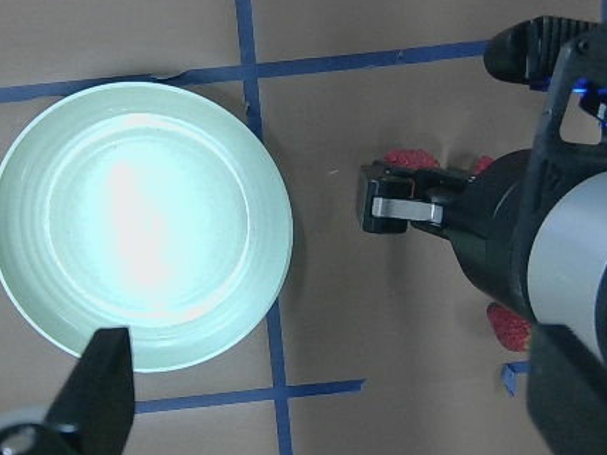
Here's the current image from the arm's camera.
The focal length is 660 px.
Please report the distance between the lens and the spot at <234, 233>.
Approximately 45.5 cm
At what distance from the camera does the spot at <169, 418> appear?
Approximately 50.3 cm
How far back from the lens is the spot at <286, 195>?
Approximately 43.3 cm
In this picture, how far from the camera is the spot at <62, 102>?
Approximately 40.7 cm
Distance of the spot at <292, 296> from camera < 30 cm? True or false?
False
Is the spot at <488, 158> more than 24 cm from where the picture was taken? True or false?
True
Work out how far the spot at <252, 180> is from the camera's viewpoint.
Approximately 43.8 cm
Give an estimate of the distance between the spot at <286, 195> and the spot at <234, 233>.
Approximately 5.0 cm
